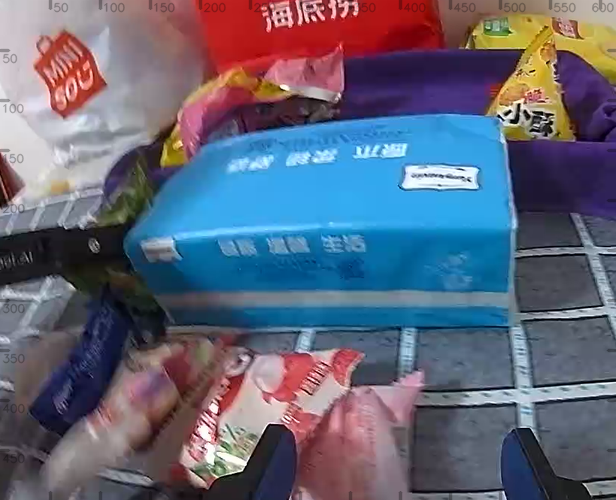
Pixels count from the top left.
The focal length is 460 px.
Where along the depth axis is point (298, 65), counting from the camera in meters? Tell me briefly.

0.333 m, roughly.

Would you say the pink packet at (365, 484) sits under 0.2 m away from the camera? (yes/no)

yes

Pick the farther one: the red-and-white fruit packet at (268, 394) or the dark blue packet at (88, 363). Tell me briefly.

The dark blue packet is deeper.

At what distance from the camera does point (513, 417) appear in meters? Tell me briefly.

Approximately 0.135 m.

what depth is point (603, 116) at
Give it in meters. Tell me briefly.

Maybe 0.213 m.

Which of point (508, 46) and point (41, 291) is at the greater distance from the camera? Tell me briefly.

That would be point (508, 46).

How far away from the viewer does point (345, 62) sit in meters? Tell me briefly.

Looks like 0.404 m.

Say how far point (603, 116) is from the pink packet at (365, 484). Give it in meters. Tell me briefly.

About 0.228 m apart.

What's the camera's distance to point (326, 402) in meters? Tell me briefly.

Roughly 0.129 m from the viewpoint.

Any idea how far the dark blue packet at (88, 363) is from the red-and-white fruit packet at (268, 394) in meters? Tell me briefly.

That's roughly 0.083 m.

